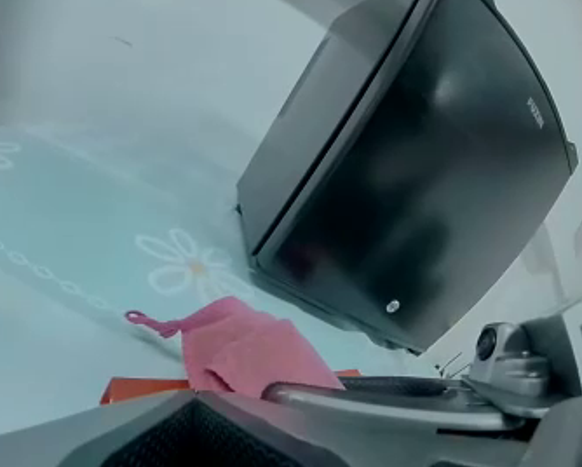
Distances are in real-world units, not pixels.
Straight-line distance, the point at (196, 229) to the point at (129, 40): 70.5 centimeters.
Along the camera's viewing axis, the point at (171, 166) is 55.3 centimeters out.
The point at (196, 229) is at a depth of 37.6 centimeters.
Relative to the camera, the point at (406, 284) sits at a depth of 38.8 centimeters.
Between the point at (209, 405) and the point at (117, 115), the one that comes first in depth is the point at (209, 405).
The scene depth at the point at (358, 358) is 36.9 centimeters.
